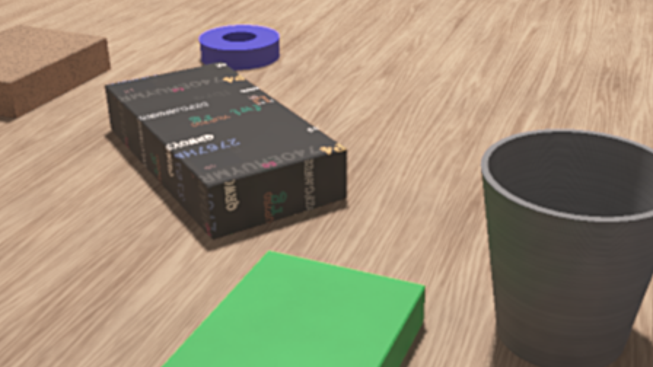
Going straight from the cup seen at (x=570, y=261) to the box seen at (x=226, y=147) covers 24 cm.
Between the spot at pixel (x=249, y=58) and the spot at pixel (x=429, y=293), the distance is 36 cm.
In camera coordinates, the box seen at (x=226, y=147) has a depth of 51 cm.
